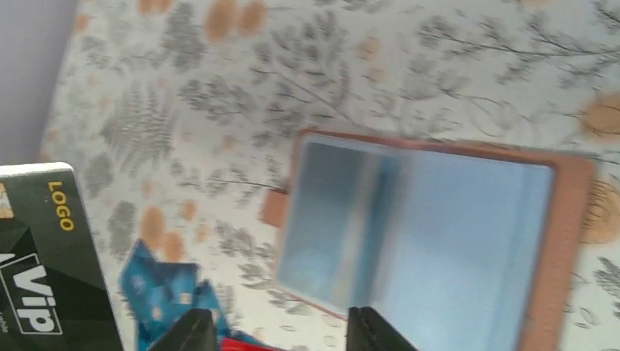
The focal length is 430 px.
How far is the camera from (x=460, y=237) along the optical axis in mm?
200

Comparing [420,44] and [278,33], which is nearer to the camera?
[420,44]

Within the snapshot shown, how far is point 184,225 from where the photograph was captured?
13.89 inches

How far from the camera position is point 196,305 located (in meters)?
0.33

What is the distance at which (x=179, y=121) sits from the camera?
0.38 meters

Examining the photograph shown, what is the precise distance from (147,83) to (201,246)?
192 mm

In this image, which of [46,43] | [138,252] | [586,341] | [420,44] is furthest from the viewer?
[46,43]

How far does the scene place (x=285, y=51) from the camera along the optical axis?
304 mm

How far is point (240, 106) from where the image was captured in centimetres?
32.7

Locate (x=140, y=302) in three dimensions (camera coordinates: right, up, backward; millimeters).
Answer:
(-153, -114, -373)

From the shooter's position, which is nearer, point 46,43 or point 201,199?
point 201,199

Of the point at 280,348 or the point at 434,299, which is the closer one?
the point at 434,299

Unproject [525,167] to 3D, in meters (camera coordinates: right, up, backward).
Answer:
(0.091, 0.003, -0.188)

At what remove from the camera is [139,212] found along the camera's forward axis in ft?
1.32

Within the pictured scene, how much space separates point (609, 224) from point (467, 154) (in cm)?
6.2

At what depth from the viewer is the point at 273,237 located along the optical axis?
11.31 inches

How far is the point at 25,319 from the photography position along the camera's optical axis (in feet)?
0.43

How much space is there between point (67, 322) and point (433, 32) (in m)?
0.21

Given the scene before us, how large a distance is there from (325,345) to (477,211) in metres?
0.12

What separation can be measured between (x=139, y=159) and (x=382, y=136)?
27.1 centimetres

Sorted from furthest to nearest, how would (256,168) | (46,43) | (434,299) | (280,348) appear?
(46,43) > (256,168) > (280,348) > (434,299)

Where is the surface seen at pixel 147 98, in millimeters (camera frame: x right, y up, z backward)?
(-165, 78, -422)

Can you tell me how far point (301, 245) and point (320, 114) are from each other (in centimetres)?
8.4
